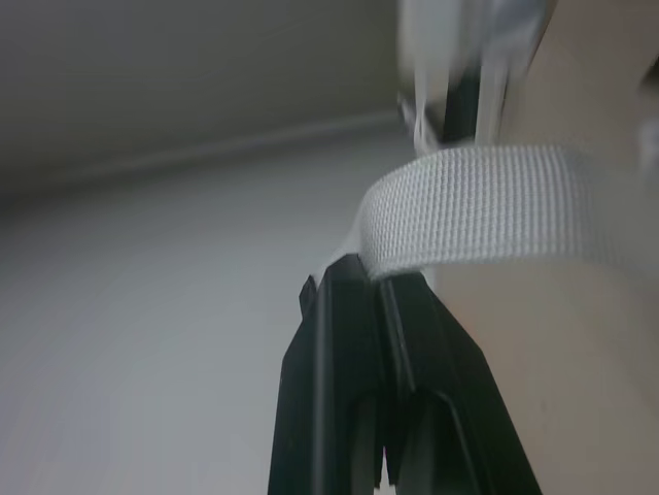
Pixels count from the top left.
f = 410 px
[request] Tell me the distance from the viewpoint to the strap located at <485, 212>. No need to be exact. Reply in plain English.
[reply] The distance from the camera to the strap located at <485, 212> comes out to 7 centimeters.
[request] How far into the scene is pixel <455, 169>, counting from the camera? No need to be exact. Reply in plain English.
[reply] The depth of pixel <455, 169> is 7 centimeters.
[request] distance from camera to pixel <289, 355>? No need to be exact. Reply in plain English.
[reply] The camera is separated from pixel <289, 355> by 6 centimeters.
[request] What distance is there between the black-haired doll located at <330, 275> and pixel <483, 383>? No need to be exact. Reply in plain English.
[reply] This photo doesn't show any black-haired doll.
